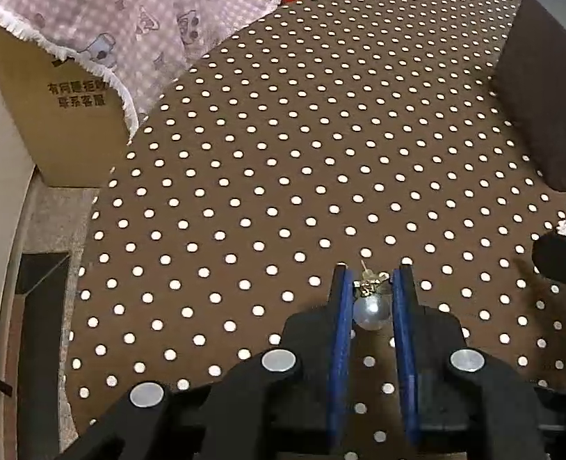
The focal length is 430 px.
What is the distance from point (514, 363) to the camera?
134 millimetres

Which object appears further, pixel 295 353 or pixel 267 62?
pixel 267 62

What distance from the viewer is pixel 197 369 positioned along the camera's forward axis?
0.451 ft

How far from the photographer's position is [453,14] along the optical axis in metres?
0.280

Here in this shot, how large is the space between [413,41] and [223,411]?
0.844 ft

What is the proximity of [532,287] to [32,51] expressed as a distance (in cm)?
94.4

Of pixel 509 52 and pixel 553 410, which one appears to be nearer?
pixel 553 410

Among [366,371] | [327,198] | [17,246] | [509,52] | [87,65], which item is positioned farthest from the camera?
[17,246]

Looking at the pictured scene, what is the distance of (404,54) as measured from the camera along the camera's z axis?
242 mm

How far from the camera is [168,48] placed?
0.691m

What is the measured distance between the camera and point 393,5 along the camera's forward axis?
11.14 inches

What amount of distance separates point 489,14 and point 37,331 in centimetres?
103.6

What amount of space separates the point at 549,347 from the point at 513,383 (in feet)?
0.295

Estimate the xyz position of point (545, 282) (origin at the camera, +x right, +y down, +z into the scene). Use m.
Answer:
(0.107, 0.025, 0.153)

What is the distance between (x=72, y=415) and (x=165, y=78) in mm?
704

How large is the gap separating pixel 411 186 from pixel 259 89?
97mm

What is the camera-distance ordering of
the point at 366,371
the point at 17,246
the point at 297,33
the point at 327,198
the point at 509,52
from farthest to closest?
1. the point at 17,246
2. the point at 297,33
3. the point at 509,52
4. the point at 327,198
5. the point at 366,371

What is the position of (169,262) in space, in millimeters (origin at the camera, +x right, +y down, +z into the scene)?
(-44, 13, 161)

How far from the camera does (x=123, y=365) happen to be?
0.449 feet

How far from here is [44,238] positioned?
99.3cm

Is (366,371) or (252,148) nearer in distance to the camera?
(366,371)

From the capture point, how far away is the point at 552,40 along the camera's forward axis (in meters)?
0.160

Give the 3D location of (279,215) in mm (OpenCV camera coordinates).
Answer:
(-2, -6, 174)
